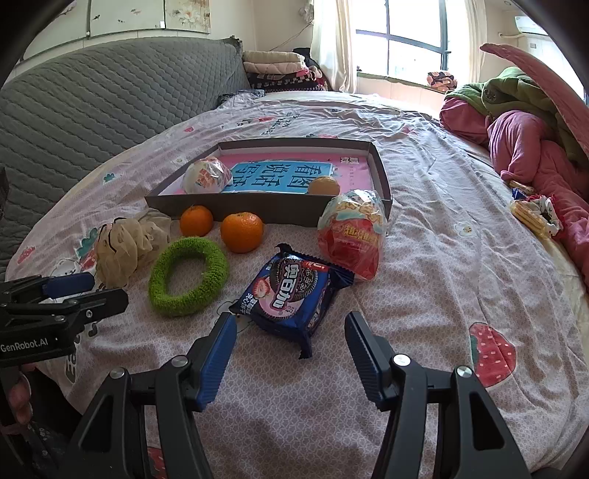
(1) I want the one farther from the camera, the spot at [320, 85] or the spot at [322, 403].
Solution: Farther: the spot at [320, 85]
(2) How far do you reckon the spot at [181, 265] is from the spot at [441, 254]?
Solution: approx 24.4 cm
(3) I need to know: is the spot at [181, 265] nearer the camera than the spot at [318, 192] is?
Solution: Yes.
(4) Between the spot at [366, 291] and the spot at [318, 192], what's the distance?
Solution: About 12.2 cm, straight-line.
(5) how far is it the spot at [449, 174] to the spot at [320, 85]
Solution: Close to 181.1 cm.
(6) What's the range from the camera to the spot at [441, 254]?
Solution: 18.2 cm.
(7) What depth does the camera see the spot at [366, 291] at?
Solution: The depth is 16.5 cm.
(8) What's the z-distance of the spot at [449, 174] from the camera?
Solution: Maybe 33.3 cm.
